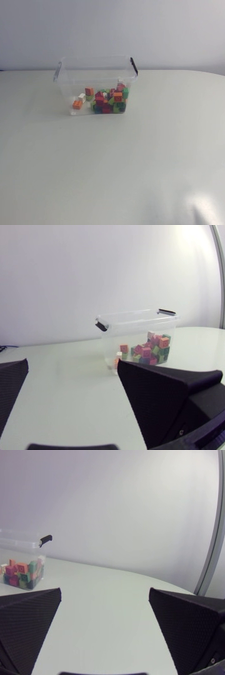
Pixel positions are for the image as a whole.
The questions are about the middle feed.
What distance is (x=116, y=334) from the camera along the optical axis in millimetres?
402

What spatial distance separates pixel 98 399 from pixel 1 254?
86.7 centimetres

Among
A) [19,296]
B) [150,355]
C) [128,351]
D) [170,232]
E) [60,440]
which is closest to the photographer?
[60,440]

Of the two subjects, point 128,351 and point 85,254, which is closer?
point 128,351

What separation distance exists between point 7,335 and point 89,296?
1.771ft

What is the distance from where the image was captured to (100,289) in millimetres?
752

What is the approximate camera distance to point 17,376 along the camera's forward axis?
0.241 feet

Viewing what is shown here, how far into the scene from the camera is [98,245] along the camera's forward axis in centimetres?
67.1

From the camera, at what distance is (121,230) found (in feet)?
2.225

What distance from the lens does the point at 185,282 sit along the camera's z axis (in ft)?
3.021

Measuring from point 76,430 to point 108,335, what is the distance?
0.911 ft

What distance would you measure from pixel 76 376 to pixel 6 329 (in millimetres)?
554

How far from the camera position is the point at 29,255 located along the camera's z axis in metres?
0.570

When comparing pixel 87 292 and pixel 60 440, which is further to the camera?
pixel 87 292

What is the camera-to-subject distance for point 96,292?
2.464 feet

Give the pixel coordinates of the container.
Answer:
(137, 324)

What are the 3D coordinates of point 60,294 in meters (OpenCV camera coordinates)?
(-0.273, -0.231, 0.695)

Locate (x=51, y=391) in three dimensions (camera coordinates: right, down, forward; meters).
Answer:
(-0.170, 0.165, 0.370)
